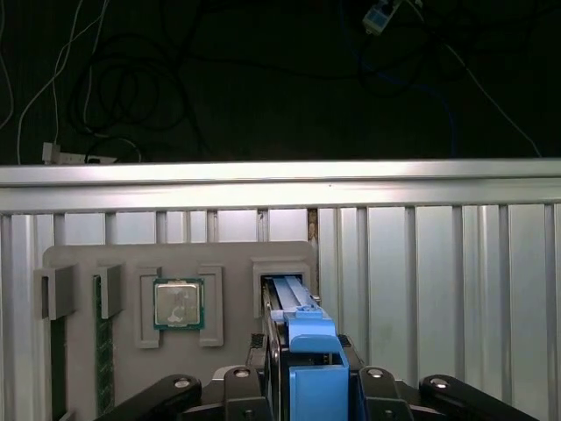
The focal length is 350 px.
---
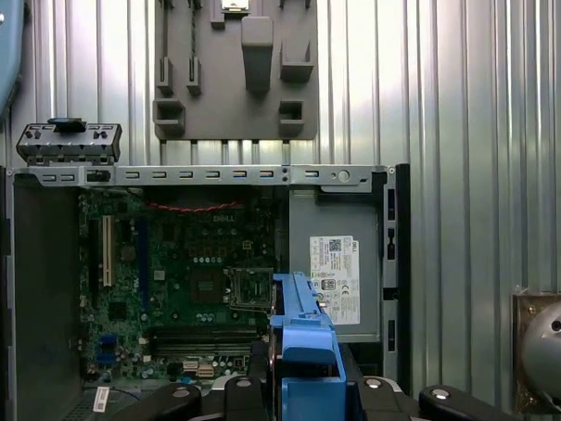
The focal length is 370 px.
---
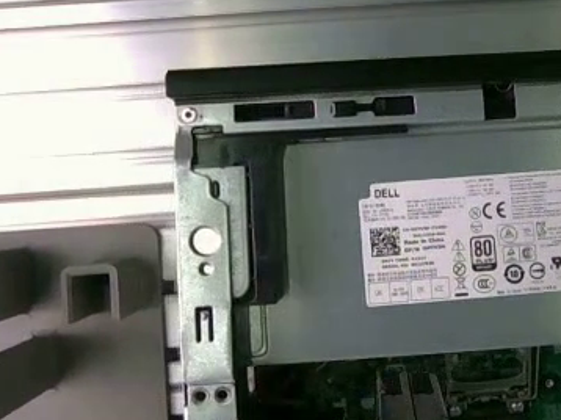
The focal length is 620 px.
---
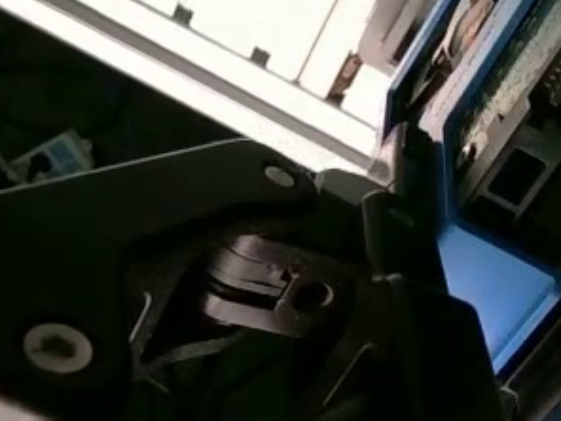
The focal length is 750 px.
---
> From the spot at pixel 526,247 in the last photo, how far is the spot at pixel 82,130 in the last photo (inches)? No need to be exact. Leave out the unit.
51
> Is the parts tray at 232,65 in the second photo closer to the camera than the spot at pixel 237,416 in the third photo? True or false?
False
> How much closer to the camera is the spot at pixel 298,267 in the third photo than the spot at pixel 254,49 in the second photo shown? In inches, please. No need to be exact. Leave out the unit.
5
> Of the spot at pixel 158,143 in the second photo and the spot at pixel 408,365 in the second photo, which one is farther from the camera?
spot at pixel 158,143 in the second photo
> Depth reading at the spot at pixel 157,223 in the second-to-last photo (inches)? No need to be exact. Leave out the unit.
15
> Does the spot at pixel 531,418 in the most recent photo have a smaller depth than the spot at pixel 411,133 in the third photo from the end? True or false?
True
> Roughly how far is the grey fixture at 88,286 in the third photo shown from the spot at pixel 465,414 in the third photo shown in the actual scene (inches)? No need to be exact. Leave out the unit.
9
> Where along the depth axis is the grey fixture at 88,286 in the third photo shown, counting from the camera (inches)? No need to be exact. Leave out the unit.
14
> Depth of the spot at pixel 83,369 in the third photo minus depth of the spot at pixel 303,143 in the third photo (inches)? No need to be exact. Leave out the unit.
7
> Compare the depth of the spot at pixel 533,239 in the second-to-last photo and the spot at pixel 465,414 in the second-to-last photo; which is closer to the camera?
spot at pixel 533,239 in the second-to-last photo
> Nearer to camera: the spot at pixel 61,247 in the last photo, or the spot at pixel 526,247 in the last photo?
spot at pixel 61,247 in the last photo
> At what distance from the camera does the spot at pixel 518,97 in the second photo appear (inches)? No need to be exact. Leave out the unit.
20
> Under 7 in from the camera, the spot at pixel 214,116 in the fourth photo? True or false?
False
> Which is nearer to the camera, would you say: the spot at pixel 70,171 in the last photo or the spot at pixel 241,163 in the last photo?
spot at pixel 241,163 in the last photo
